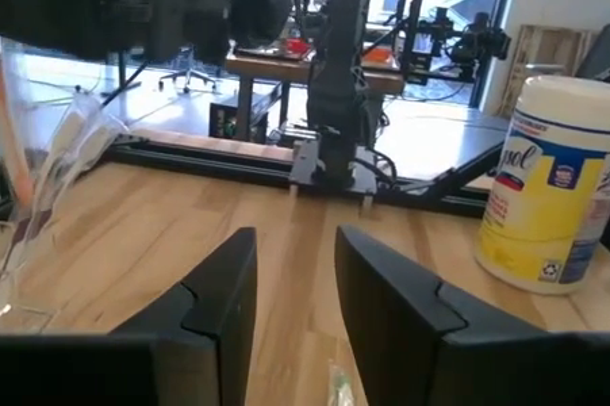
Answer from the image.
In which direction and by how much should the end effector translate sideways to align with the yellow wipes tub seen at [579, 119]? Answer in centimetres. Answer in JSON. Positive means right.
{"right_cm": 27.5}
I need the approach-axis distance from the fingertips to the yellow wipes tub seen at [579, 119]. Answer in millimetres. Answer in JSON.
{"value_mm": 284}
